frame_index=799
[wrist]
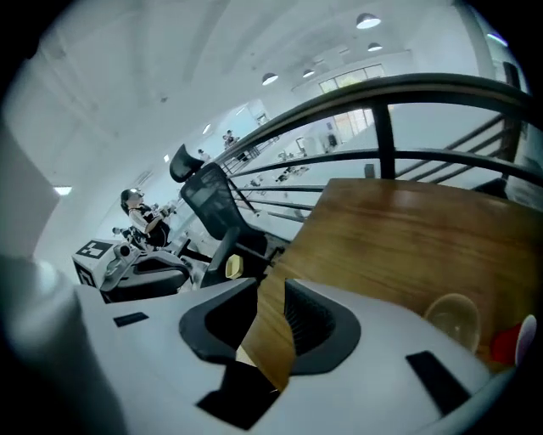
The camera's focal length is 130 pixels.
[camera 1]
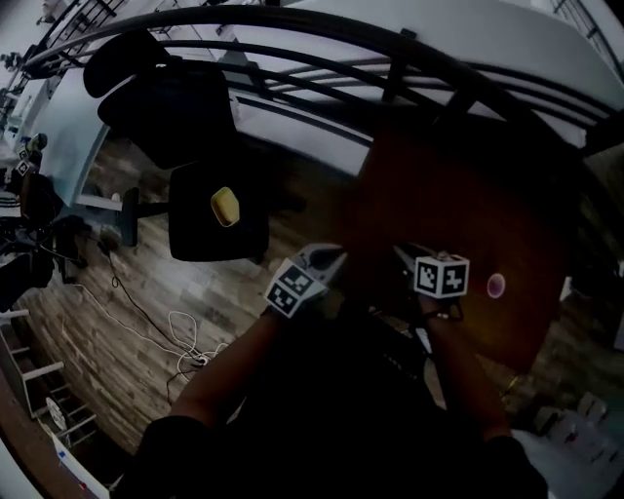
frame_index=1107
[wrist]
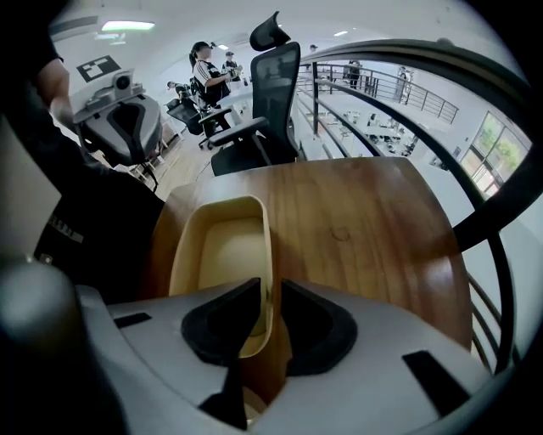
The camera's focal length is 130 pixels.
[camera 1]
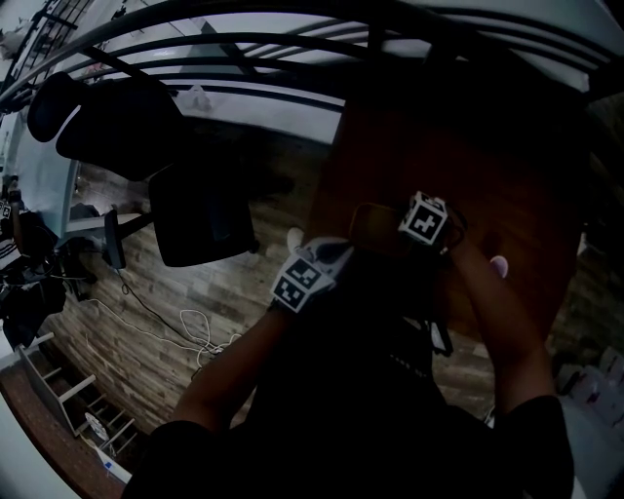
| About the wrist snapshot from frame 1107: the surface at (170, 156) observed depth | 2470 millimeters. |
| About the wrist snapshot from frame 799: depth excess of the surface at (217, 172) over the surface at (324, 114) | 336 millimeters. |
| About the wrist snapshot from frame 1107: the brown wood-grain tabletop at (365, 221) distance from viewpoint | 165 millimeters. |
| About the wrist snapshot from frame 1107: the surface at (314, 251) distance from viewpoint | 160 millimeters. |
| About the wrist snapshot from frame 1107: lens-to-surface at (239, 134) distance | 418 millimeters. |
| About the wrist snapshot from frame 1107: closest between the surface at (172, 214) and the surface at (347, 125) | The surface at (172, 214). |
